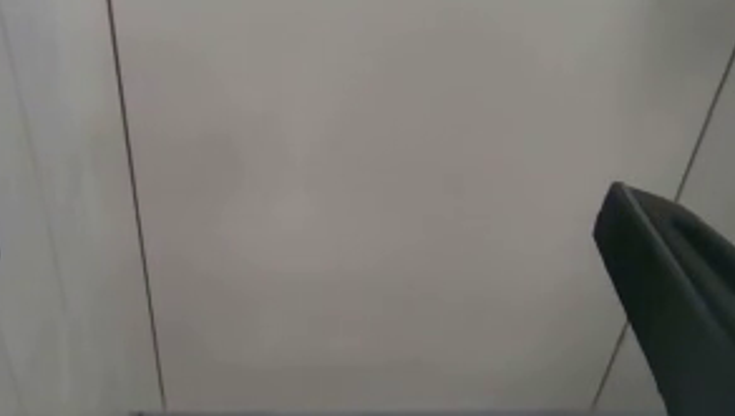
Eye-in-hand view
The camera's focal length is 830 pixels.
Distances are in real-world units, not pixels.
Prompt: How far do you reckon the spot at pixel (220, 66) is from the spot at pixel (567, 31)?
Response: approx 217 millimetres

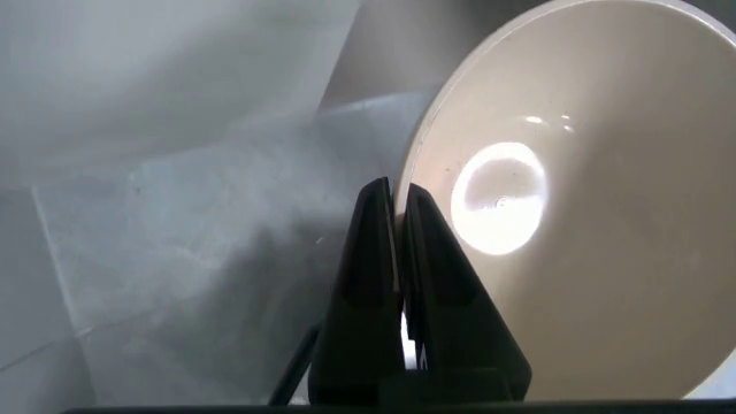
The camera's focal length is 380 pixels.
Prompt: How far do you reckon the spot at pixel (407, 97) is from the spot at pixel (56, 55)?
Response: approx 569 millimetres

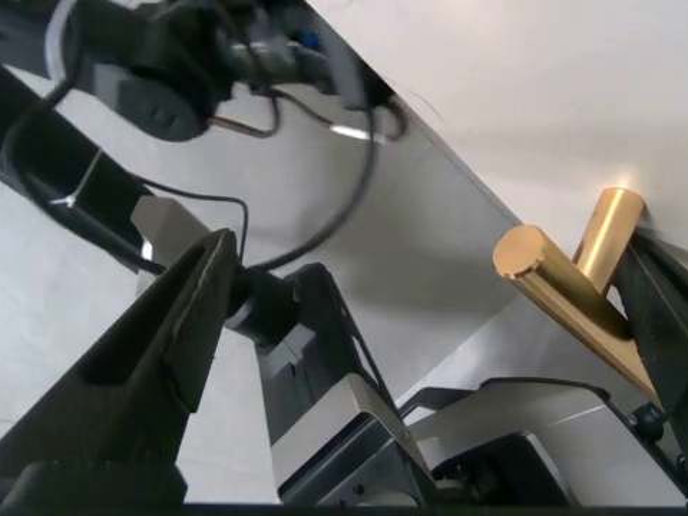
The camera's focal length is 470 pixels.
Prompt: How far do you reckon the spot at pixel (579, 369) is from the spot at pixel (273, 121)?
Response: approx 661 millimetres

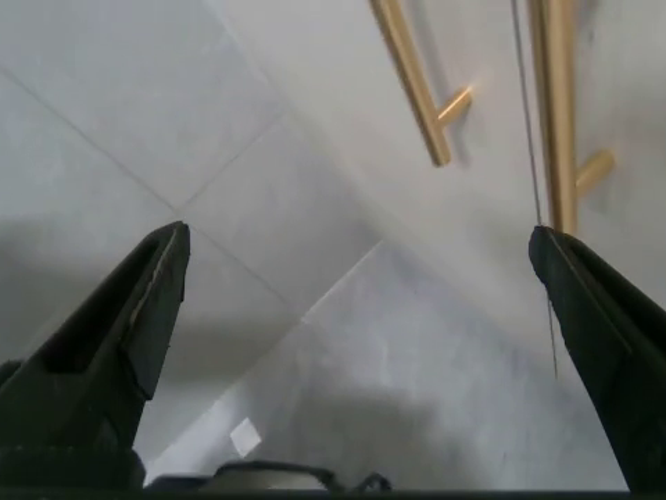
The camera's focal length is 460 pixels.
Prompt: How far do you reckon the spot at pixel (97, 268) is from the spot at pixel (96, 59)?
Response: approx 272 millimetres

